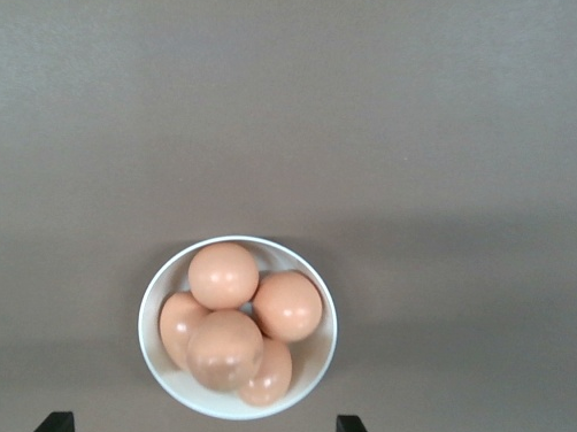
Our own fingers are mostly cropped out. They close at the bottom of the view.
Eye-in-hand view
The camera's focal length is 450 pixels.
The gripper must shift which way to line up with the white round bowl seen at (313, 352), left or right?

Right

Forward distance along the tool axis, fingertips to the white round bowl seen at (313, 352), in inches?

Approx. 4.6 inches

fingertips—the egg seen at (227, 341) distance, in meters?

Approx. 0.072 meters

